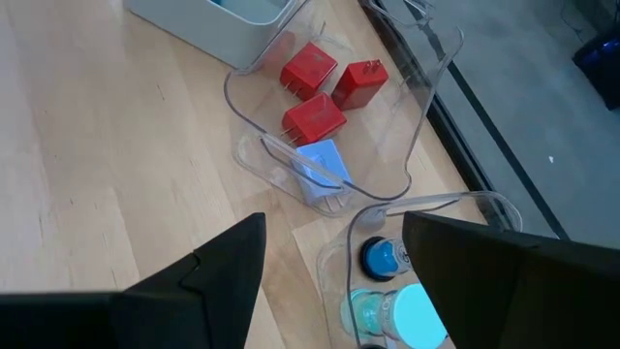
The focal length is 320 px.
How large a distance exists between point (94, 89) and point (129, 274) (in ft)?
0.62

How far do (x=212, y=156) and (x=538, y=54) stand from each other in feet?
8.34

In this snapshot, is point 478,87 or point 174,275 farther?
point 478,87

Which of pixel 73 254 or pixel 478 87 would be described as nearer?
pixel 73 254

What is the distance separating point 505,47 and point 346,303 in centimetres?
232.2

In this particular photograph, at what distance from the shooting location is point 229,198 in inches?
12.45

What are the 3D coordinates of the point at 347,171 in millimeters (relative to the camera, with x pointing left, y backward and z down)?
(-45, -366, -3)

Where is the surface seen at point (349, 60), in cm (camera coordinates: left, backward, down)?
(-5.6, -43.0, -15.4)

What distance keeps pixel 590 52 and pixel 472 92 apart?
109.1cm

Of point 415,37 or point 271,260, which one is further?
point 415,37

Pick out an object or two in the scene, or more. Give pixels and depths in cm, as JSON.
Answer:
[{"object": "pale-blue rectangle", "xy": [318, 167], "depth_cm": 24.4}]

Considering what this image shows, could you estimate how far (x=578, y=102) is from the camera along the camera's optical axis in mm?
2025

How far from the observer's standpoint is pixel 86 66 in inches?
12.79

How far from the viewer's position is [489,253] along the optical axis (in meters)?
0.07

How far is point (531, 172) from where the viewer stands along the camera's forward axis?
65.72 inches

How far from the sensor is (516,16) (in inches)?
87.00

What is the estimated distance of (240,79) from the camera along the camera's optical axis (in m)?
0.37

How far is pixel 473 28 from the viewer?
6.624 ft
